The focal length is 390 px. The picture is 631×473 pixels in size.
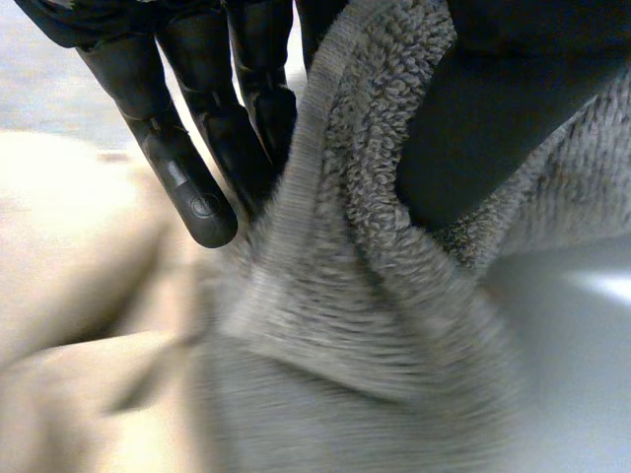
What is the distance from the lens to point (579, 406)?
14.1cm
